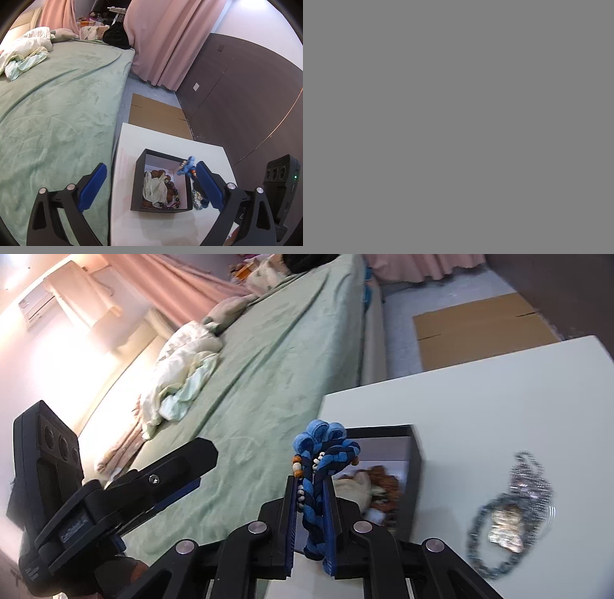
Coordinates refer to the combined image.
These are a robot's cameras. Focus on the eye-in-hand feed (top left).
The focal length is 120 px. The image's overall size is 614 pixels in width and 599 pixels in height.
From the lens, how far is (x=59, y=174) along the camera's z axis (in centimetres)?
16.7

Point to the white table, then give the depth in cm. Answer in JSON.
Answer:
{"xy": [170, 138], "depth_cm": 37.5}

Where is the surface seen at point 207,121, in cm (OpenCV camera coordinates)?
(55.3, -8.3, 105.3)

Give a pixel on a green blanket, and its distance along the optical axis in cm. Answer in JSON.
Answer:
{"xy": [57, 113], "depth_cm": 25.0}

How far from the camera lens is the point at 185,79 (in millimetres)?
1590

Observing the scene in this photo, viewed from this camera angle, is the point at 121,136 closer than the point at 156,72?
Yes

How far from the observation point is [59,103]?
0.901ft

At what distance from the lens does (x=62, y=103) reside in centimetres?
28.0

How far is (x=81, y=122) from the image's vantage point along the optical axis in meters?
0.273

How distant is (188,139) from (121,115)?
2.315 ft

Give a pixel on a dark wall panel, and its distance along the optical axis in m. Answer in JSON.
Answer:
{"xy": [237, 91], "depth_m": 0.750}

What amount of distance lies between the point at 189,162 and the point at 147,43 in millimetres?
1586

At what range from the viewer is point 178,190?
229mm

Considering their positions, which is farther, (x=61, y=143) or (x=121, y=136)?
(x=121, y=136)

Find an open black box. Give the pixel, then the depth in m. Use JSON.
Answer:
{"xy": [137, 181], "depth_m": 0.205}

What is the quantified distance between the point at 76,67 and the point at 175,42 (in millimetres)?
1263

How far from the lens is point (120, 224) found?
15.7 cm

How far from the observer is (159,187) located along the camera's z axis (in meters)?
0.209

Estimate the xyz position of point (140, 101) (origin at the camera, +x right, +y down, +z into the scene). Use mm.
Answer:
(-120, -323, 1298)

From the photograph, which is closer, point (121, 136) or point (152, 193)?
point (152, 193)

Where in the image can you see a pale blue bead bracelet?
(196,201)

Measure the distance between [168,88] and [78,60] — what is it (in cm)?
139.5
